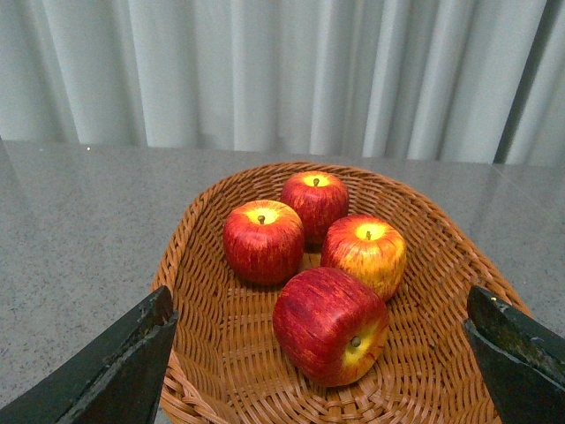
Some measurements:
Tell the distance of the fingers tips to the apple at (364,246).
16.6 centimeters
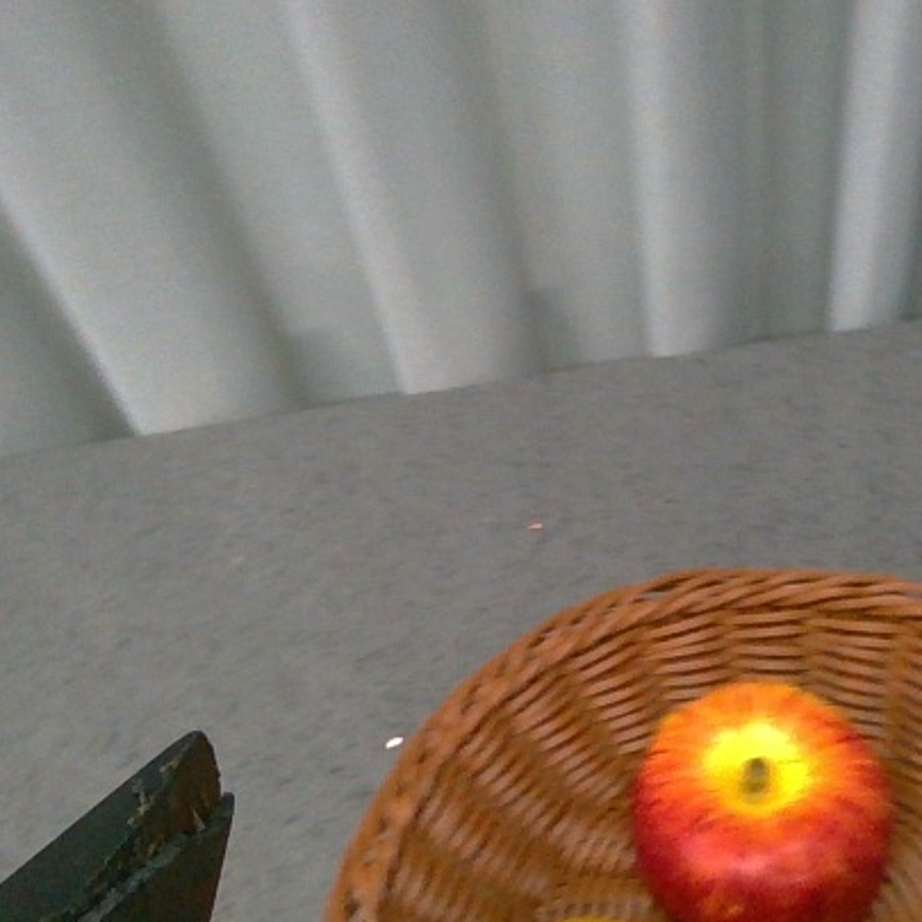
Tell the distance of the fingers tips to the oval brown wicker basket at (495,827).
19.0 centimeters
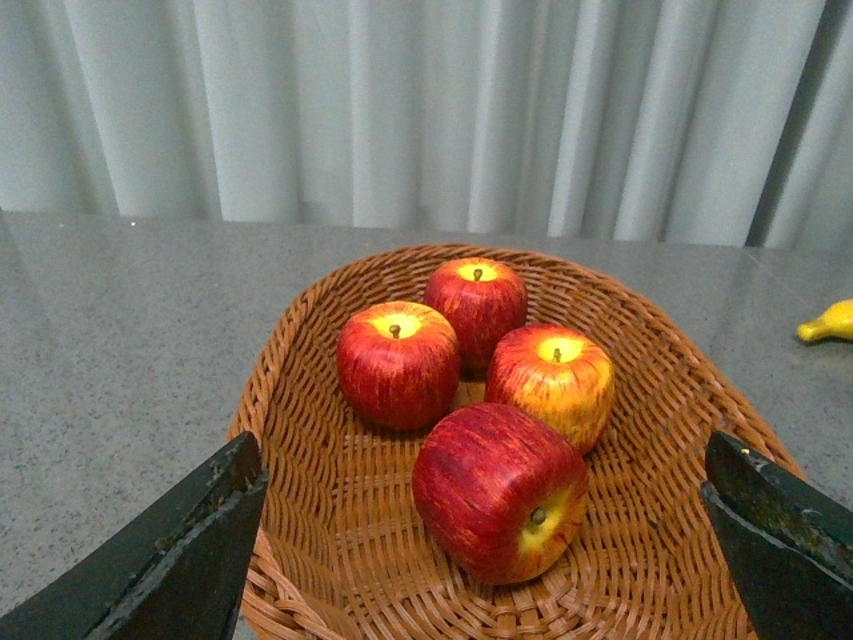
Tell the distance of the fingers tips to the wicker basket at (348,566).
16.1 centimeters
